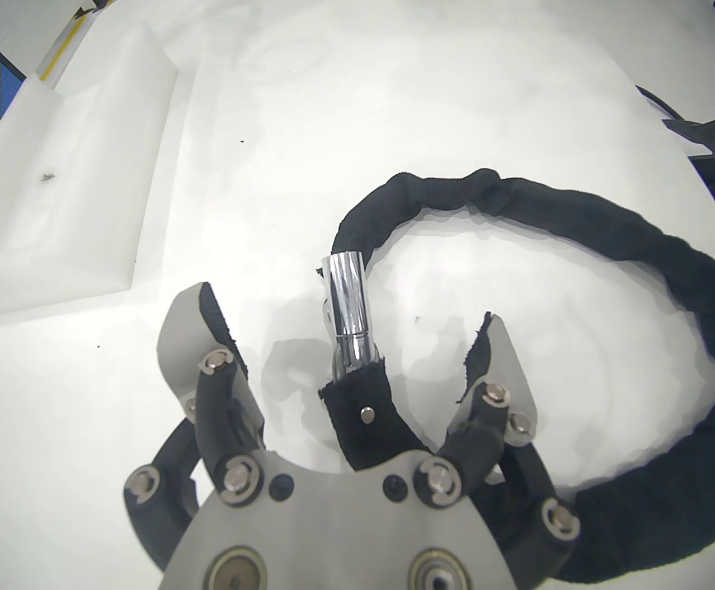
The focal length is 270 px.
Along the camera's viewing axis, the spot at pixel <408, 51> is 210mm out.
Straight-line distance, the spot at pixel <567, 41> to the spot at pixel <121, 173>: 358mm.
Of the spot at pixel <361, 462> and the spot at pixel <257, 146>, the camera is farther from the spot at pixel <257, 146>.
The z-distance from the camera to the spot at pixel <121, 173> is 183mm.
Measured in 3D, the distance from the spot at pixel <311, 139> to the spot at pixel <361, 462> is 206mm.
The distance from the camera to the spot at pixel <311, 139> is 194mm.
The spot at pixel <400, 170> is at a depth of 172mm.
